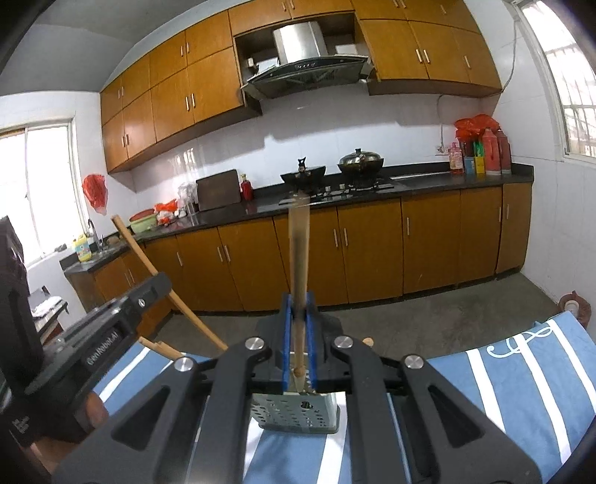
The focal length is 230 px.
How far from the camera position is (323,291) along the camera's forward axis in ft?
4.96

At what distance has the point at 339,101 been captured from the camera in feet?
5.12

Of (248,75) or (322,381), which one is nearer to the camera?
(322,381)

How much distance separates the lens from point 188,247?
1.53 meters

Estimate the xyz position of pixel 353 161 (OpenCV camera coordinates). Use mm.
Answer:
(366, -528, 1393)

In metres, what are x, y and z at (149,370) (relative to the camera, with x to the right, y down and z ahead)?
(-0.373, 0.322, 0.424)

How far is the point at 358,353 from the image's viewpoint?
6.8 centimetres

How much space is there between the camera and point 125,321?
9.3 centimetres

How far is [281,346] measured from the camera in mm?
77

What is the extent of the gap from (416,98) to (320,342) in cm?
207.8

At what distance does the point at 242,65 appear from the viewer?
4.272 ft

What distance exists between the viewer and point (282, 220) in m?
1.36

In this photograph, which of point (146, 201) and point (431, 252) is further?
point (146, 201)

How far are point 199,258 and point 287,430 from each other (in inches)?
57.45

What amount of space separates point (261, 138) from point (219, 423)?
1.97 metres

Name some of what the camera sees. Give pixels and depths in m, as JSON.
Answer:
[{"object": "holder", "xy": [298, 413], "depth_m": 0.243}]

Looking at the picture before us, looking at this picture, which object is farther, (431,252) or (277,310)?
(277,310)

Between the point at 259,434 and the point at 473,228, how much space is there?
5.195ft
